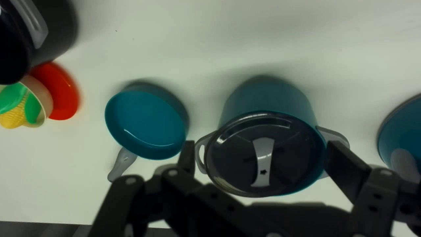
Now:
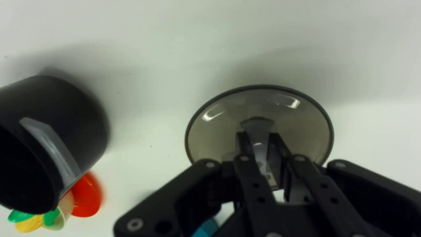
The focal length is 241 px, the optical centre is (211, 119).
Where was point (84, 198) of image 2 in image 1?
[62, 101]
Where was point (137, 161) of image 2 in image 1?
[107, 52]
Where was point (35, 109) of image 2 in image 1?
out of view
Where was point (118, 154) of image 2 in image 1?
[88, 46]
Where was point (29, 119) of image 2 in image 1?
out of view
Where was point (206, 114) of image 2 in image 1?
out of view
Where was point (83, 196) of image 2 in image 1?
[61, 97]
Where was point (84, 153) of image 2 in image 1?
[50, 22]
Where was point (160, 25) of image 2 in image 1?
out of view
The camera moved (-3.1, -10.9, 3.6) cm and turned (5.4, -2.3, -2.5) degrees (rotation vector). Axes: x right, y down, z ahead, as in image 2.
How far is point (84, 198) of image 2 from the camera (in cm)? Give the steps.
Same point in image 1: (62, 101)
Lens distortion: small
With the camera's turn undone = (62, 101) rotated by (-5.4, 2.3, 2.5) degrees = (76, 118)
Shift in y = 118 − 198 = -80 px
Pixels from centre = 118 − 119 = -1 px
Depth = (focal length × move down − pixels from centre × move ahead) / shift = (241 × (-10.9) − (-1) × 3.6) / (-80) = (-2626.9 − (-3.6)) / (-80) = -2623.3 / (-80) = 32.8 cm
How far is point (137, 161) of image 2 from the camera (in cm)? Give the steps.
Same point in image 1: (107, 52)
Lens distortion: small
With the camera's turn undone = (107, 52) rotated by (-5.4, 2.3, 2.5) degrees = (123, 73)
Shift in y = 73 − 161 = -88 px
Pixels from centre = 73 − 119 = -46 px
Depth = (focal length × move down − pixels from centre × move ahead) / shift = (241 × (-10.9) − (-46) × 3.6) / (-88) = (-2626.9 − (-165.6)) / (-88) = -2461.3 / (-88) = 28.0 cm
